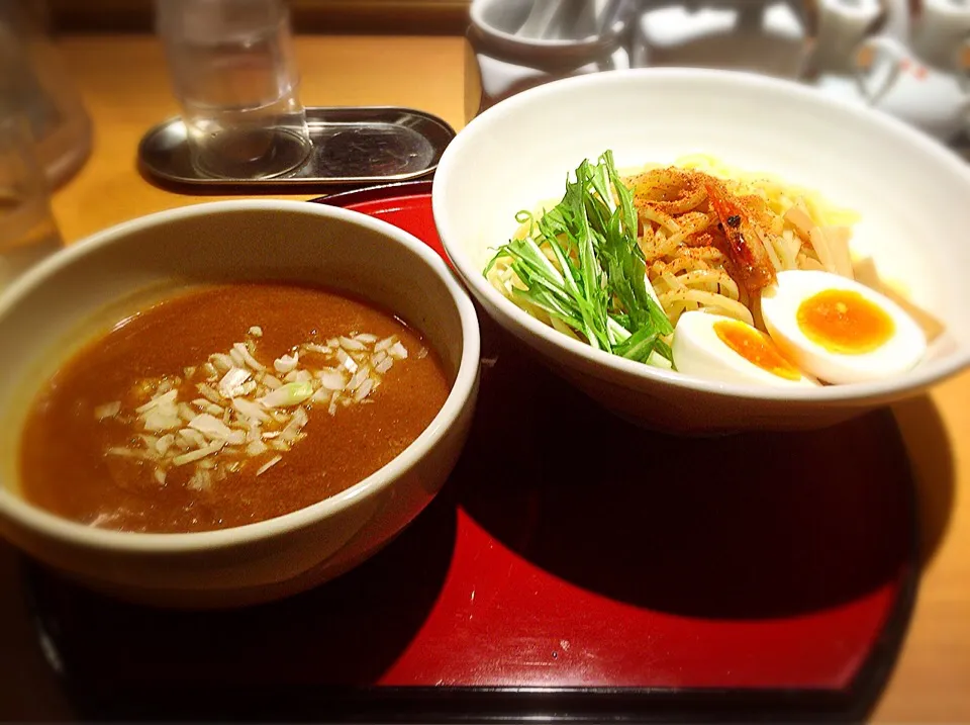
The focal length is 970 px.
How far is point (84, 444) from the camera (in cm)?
33.3
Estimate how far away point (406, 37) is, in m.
0.54
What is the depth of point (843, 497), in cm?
35.9
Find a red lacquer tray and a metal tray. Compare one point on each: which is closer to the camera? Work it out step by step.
Red lacquer tray: at (552, 582), depth ≈ 33.5 cm
Metal tray: at (329, 152), depth ≈ 53.3 cm
Depths: 33.5 < 53.3
Answer: red lacquer tray
